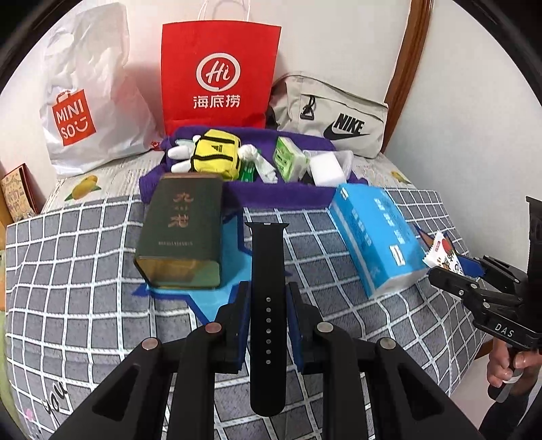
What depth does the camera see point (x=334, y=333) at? approximately 2.9 inches
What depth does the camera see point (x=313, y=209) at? approximately 12.3 inches
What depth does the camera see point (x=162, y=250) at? approximately 6.2 inches
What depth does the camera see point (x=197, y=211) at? approximately 7.5 inches
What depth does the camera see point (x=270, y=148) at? approximately 16.2 inches
